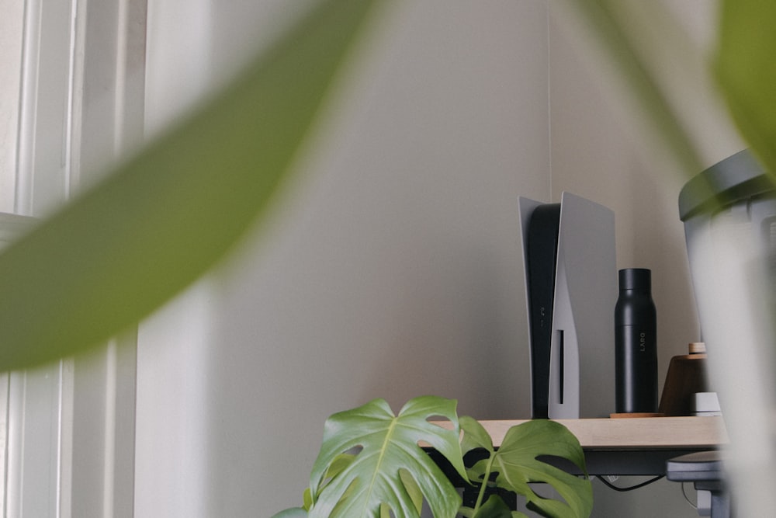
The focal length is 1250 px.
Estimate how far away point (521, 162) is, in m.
2.56
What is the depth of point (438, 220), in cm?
229.8
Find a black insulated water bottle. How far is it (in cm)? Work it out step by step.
Pixel: (635, 344)
Endpoints: (635, 268), (636, 411)
Size in the image = sqrt((636 - 635)^2 + (411 - 268)^2) = 143 px
Actual size: about 23.7 cm
Distance = focal length * actual size / size in the image = 1250 * 23.7 / 143 = 207.2 cm
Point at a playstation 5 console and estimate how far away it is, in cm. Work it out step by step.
Pixel: (570, 306)
Endpoints: (566, 192), (575, 418)
Size in the image = sqrt((575 - 566)^2 + (418 - 192)^2) = 226 px
Actual size: about 39.2 cm
Distance = focal length * actual size / size in the image = 1250 * 39.2 / 226 = 216.8 cm
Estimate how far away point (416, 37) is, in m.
2.21
